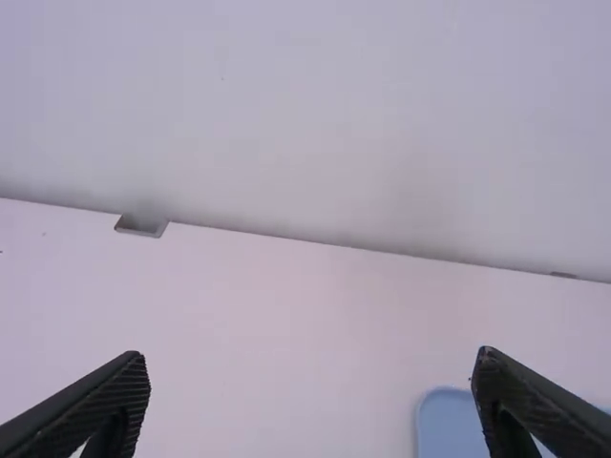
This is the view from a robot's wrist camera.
Q1. Looking at this photo, what's the depth of the point at (47, 283)? Answer in centimeters.
A1. Approx. 42.3 cm.

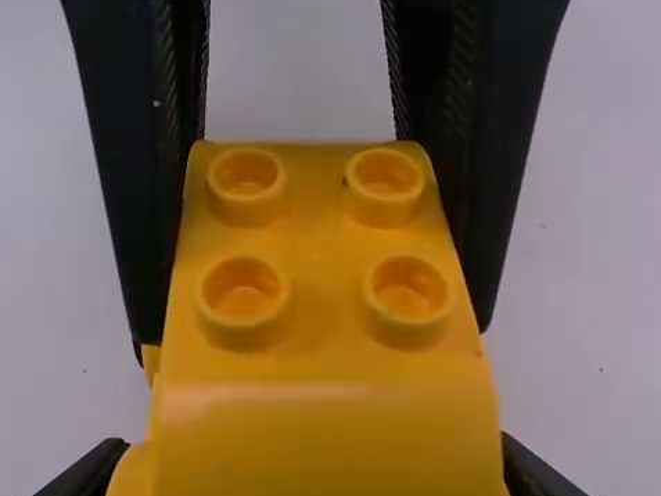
Q2. Looking at this photo, what's the depth of the point at (466, 112)? Answer in centimeters.
A2. Approx. 6.4 cm.

